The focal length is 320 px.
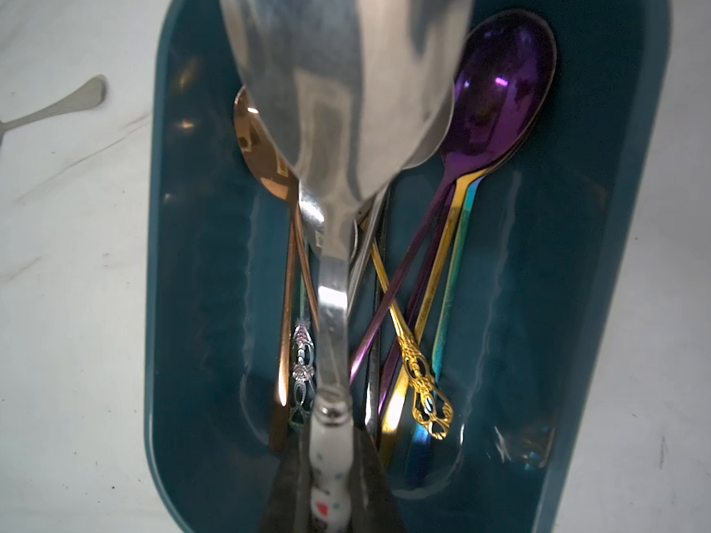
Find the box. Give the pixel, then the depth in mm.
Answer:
(614, 234), 94 mm

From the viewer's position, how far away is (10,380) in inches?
10.21

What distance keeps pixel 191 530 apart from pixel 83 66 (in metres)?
0.28

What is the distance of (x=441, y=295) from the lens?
162mm

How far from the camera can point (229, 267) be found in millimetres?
171

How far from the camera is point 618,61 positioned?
0.10 meters

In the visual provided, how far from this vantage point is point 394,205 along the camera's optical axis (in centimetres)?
16.6

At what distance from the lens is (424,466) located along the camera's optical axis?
6.85 inches

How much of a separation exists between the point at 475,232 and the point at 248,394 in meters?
0.16

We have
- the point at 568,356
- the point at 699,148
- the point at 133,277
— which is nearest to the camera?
the point at 568,356

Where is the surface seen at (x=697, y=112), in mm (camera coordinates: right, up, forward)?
(137, 58, 141)

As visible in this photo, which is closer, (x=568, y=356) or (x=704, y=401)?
(x=568, y=356)

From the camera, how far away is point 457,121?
0.443 ft

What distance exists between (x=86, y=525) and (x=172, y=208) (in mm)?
304

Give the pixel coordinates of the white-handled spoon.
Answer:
(345, 87)

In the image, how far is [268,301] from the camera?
187mm

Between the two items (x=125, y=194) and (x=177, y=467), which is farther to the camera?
(x=125, y=194)

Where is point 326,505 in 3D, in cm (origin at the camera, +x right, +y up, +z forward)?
(-0.7, -5.0, 7.0)

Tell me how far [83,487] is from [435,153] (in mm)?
365
